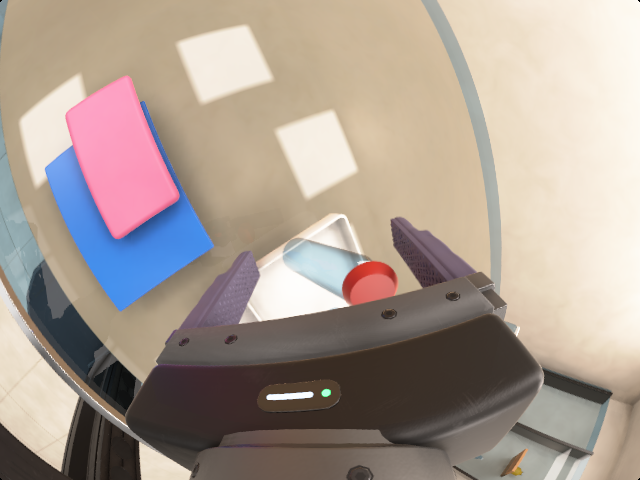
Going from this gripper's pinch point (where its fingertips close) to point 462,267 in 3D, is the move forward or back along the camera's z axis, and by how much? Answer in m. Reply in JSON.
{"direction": "back", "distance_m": 0.093}

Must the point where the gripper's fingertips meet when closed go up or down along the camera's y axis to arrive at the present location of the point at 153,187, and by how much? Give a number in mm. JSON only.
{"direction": "up", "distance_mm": 49}

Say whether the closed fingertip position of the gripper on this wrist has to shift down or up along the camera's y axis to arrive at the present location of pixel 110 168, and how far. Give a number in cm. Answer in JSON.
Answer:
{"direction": "up", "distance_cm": 6.3}

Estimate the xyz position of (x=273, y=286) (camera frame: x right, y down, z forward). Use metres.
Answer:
(-0.046, 0.046, 0.232)

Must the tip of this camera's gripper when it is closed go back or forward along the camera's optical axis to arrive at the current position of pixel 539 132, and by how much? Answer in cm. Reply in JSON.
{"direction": "forward", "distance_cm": 89.5}

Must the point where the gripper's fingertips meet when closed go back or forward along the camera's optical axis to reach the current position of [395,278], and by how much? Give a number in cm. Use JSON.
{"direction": "back", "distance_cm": 5.3}

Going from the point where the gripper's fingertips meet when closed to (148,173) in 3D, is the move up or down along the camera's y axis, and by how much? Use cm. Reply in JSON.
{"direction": "up", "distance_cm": 6.0}

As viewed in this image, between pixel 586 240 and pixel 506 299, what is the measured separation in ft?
3.889

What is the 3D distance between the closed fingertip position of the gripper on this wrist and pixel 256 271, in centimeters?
5.6

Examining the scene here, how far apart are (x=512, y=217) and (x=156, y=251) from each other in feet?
7.685

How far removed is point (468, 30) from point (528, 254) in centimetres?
194.9

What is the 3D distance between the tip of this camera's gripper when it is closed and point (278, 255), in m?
0.048

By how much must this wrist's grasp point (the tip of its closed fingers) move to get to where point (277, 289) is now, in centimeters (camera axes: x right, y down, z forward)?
(-4.5, 4.3, 5.0)

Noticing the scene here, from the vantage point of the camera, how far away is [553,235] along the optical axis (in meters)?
1.329

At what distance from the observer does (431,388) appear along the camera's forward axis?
0.126 feet

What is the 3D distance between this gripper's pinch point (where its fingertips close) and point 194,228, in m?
0.119

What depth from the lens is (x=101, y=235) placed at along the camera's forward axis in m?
0.151

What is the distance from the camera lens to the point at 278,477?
0.88 inches

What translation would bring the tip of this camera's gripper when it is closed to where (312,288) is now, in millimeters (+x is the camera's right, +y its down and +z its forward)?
(-10, 46, 72)

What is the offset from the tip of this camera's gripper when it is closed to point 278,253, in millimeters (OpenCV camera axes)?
(-40, 5, 30)
